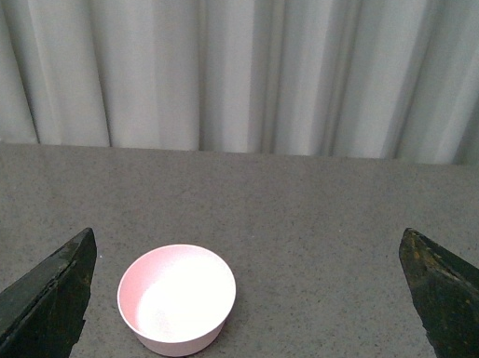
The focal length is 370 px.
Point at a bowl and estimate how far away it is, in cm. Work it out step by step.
Position in the image: (177, 291)
Endpoints: (149, 348), (199, 247)
Size in pixels = √((199 - 149)² + (348 - 247)²) = 113 px
Real size ≈ 12.2 cm
Distance = focal length · real size / size in pixels = 370 · 12.2 / 113 = 39.9 cm
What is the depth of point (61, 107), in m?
0.682
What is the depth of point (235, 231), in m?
0.527
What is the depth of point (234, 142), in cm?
72.9
